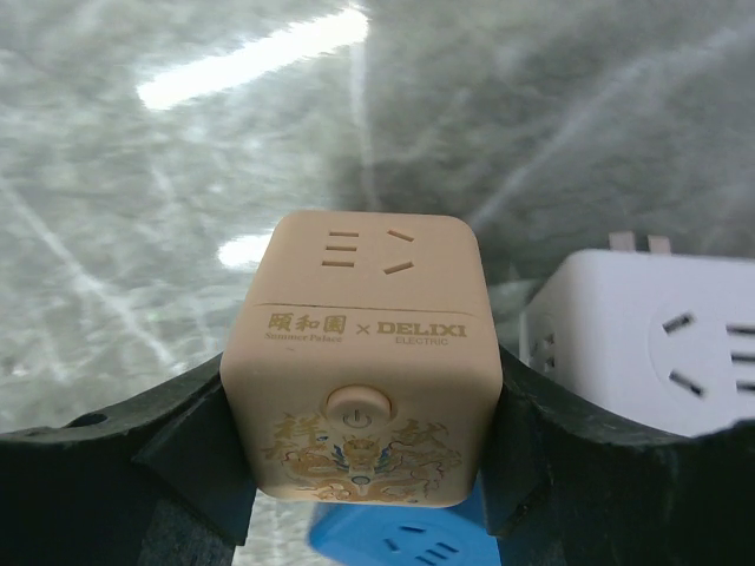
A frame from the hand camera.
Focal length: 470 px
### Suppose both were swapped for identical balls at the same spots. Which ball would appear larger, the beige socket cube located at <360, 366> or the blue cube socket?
The beige socket cube

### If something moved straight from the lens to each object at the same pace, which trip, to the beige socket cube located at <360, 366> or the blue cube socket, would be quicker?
The beige socket cube

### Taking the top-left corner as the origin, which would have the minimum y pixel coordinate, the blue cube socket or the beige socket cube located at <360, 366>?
The beige socket cube

